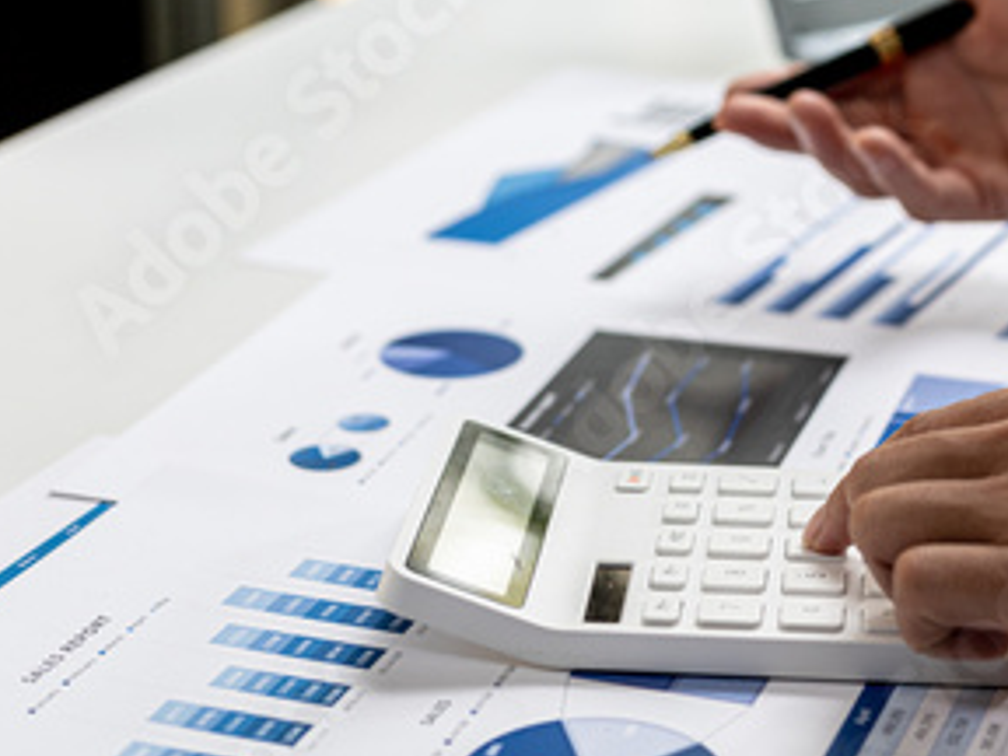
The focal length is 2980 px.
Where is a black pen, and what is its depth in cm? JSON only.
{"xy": [852, 61], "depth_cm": 106.1}
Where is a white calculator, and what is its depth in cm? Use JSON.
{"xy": [645, 568], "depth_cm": 77.9}
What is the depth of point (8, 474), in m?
0.848
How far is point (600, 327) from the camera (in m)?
0.962
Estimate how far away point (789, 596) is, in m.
0.769
